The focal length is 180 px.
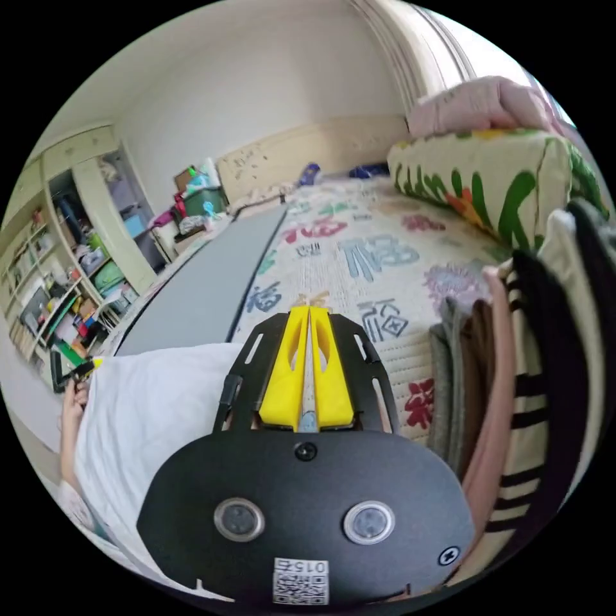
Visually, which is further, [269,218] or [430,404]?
[269,218]

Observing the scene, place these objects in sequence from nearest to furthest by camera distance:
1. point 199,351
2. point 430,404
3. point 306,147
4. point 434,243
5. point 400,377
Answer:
1. point 430,404
2. point 400,377
3. point 199,351
4. point 434,243
5. point 306,147

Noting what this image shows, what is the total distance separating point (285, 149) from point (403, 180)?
5.987ft

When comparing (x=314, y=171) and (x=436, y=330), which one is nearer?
(x=436, y=330)

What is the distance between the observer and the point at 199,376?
264mm

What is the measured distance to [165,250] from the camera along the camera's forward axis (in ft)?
7.29

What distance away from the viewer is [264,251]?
0.60m

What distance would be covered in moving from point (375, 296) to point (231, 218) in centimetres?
189.6

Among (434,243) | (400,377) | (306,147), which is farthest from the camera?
(306,147)

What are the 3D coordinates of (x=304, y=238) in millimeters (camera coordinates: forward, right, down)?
(581, -9, -244)

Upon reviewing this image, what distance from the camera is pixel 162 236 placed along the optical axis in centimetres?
202.1

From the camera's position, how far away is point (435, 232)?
0.43 meters

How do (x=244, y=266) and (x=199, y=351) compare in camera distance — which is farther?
(x=244, y=266)

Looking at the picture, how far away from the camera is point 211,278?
0.55 meters

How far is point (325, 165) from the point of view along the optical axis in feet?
6.01

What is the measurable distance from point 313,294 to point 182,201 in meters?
2.69

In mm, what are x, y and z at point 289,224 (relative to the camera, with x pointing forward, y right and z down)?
(785, -85, -402)

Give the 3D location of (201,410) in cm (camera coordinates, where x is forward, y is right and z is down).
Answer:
(21.9, -15.8, 15.0)

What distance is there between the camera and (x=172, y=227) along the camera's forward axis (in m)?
2.12

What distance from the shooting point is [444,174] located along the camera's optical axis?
1.407ft

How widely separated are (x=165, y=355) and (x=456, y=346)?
0.51m

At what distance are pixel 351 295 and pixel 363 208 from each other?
588 mm

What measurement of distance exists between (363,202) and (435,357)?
0.85m
